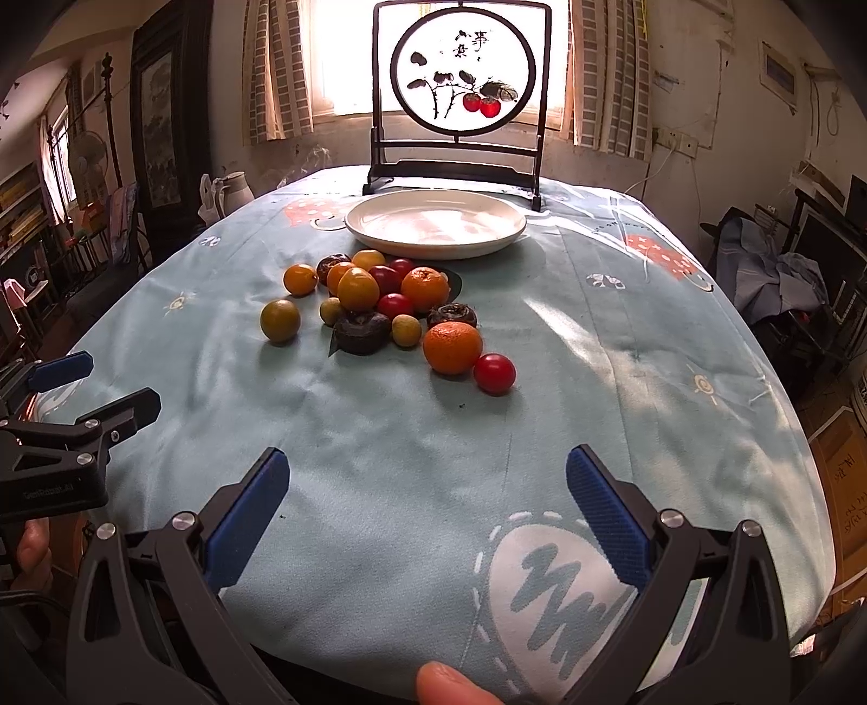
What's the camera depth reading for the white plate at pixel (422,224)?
474 millimetres

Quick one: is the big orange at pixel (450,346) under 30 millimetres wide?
no

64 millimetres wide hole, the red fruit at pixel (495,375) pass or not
yes

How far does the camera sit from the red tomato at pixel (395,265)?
343 millimetres

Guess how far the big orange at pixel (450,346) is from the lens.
240 millimetres

